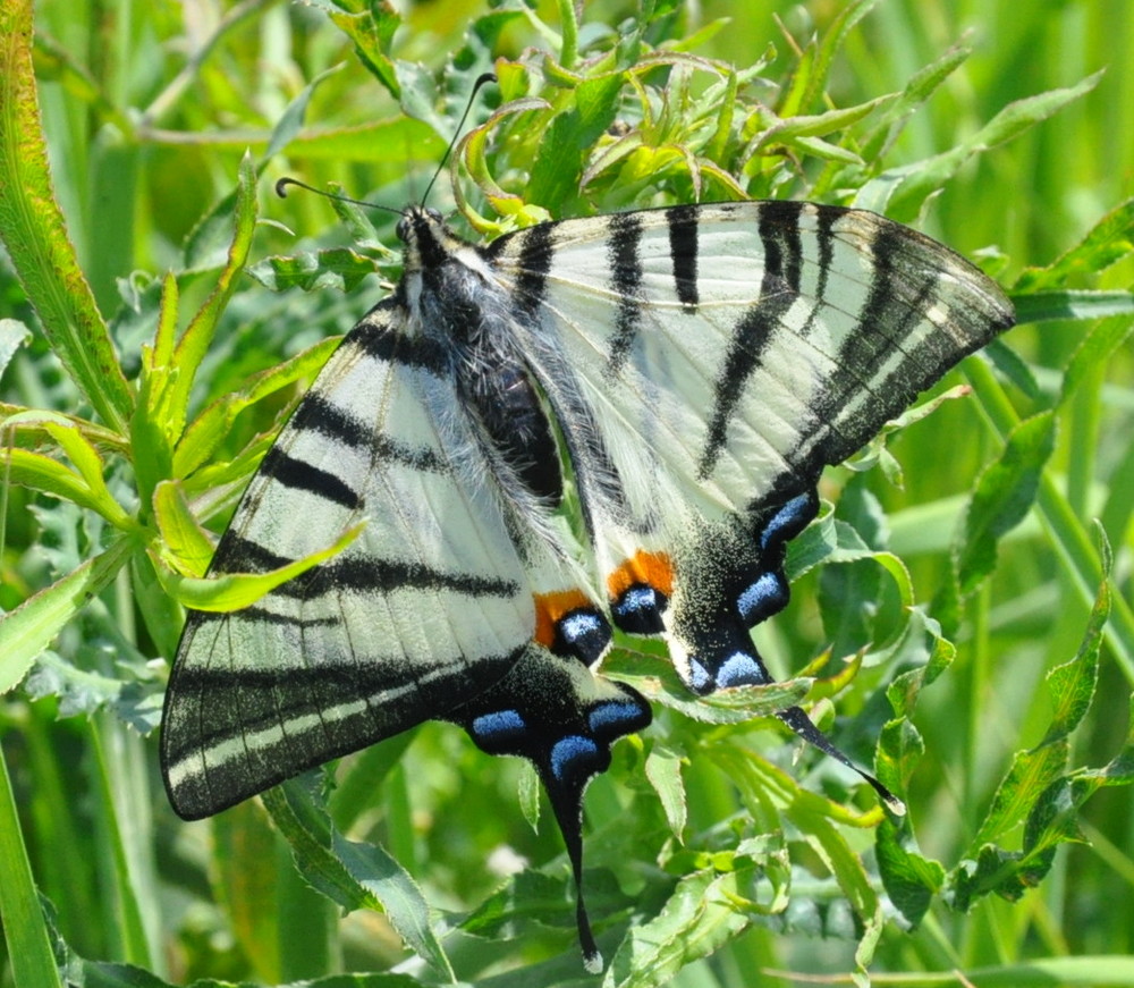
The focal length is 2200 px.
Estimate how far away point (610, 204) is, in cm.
16.6
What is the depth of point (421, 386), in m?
0.169
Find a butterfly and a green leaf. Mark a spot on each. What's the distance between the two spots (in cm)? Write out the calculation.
Butterfly: pixel (535, 433), depth ≈ 17.4 cm
Green leaf: pixel (214, 302), depth ≈ 15.4 cm
Difference in the image plane ≈ 2.4 cm
Depth difference = 17.4 - 15.4 = 2.0 cm
Distance = √(difference in the image plane² + depth difference²) = √(2.4² + 2.0²) = 3.1 cm
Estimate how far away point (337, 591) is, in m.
0.155
